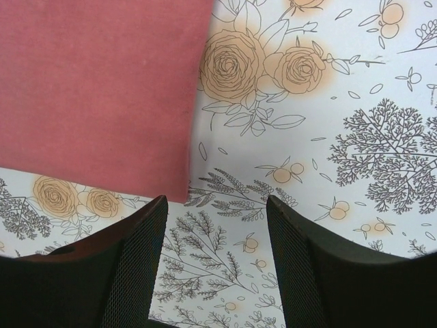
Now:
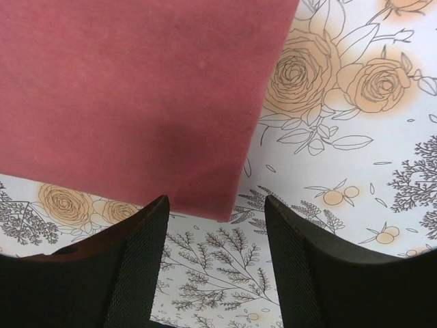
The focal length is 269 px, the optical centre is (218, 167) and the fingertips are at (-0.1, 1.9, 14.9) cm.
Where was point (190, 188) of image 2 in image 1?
[148, 172]
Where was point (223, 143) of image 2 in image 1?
[168, 127]
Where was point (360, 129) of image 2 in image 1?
[292, 109]
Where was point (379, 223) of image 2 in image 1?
[329, 198]
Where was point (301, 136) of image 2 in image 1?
[243, 119]
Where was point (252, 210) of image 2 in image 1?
[213, 192]
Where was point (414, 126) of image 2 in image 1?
[338, 103]
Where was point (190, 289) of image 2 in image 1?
[168, 278]
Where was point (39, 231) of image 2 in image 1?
[34, 225]
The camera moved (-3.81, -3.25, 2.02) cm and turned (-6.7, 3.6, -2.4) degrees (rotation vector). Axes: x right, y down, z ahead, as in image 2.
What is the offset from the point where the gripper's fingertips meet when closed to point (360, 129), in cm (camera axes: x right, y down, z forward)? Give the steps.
Match in image 1: (292, 109)
Lens distortion: small
Without the rotation = (292, 109) rotated by (6.7, -3.6, 2.4) degrees = (279, 79)
Disparity in x = 279 - 360 = -81 px
Pixels from centre = 279 - 218 = 61 px
Depth = (focal length · move right - pixels from centre · move ahead) / disparity = (269 · (-3.81) - 61 · 2.02) / (-81) = (-1024.89 - 123.22) / (-81) = -1148.11 / (-81) = 14.2 cm
Right of the camera = (x - centre x) · depth / focal length = (360 - 218) · 14.2 / 269 = 7.5 cm
Down from the camera = (y - centre y) · depth / focal length = (129 - 167) · 14.2 / 269 = -2.0 cm
From the fingertips = (right, down, depth) - fingertips = (7.5, -2.0, 14.2) - (-0.1, 1.9, 14.9) = (7.6, -3.9, -0.7) cm
Between the fingers? no
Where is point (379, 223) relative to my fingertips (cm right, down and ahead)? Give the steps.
Match in image 1: (329, 198)
Lens distortion: small
Without the rotation = (329, 198) rotated by (6.7, -3.6, 2.4) degrees = (308, 170)
Disparity in x = 308 - 379 = -71 px
Pixels from centre = 308 - 218 = 90 px
Depth = (focal length · move right - pixels from centre · move ahead) / disparity = (269 · (-3.81) - 90 · 2.02) / (-71) = (-1024.89 - 181.8) / (-71) = -1206.69 / (-71) = 17.0 cm
Right of the camera ≈ 10.4 cm
Down from the camera ≈ 3.6 cm
From the fingertips = (right, down, depth) - fingertips = (10.4, 3.6, 17.0) - (-0.1, 1.9, 14.9) = (10.5, 1.7, 2.1) cm
Between the fingers? no
